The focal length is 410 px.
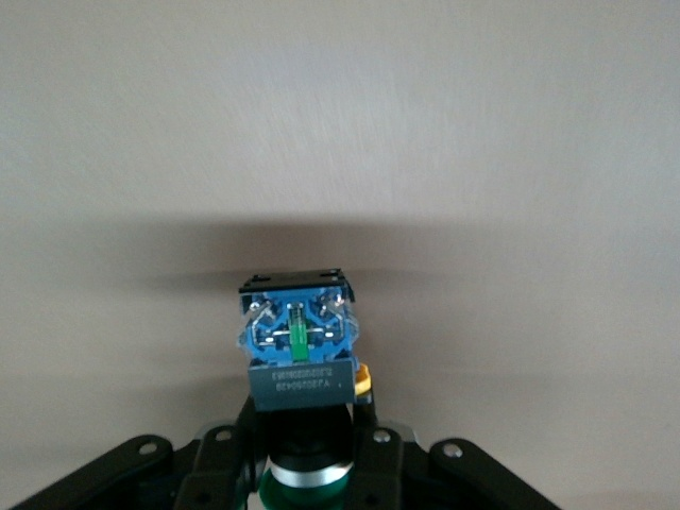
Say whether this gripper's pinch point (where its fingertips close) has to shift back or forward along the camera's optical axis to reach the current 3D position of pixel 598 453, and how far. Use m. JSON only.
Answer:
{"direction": "forward", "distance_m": 0.020}

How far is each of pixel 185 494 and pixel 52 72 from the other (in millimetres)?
153

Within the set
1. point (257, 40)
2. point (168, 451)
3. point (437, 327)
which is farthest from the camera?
point (437, 327)

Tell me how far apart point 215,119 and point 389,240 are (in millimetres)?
82

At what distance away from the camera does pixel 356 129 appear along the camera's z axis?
158 mm

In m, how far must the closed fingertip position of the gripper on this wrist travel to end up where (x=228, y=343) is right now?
0.044

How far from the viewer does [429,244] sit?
0.545ft

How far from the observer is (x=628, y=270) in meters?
0.171

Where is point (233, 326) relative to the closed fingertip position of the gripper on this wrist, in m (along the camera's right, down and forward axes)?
(-0.034, -0.031, 0.004)

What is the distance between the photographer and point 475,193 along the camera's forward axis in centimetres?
16.3

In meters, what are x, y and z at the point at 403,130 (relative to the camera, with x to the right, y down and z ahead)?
(0.023, -0.049, 0.158)

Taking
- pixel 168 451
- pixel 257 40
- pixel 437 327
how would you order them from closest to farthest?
pixel 168 451, pixel 257 40, pixel 437 327

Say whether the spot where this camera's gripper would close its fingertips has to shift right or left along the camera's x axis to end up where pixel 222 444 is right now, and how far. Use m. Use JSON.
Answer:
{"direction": "left", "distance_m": 0.023}

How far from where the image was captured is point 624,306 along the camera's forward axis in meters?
0.174

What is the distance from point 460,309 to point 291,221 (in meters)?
0.078

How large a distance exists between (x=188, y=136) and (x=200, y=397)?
0.107 meters

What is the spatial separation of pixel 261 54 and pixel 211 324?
10.7cm

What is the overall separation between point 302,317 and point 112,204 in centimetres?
9.4

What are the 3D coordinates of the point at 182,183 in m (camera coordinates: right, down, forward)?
(-0.062, -0.028, 0.158)

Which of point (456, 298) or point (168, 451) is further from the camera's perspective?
point (456, 298)

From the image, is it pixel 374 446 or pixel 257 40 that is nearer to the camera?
pixel 374 446

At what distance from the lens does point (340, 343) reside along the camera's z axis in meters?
0.123

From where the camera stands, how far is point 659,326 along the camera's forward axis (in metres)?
0.176

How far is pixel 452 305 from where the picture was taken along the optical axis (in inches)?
6.71

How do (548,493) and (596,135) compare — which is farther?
(548,493)

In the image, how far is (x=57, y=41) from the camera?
0.148 metres

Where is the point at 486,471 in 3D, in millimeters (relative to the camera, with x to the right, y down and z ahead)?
(35, 53, 101)
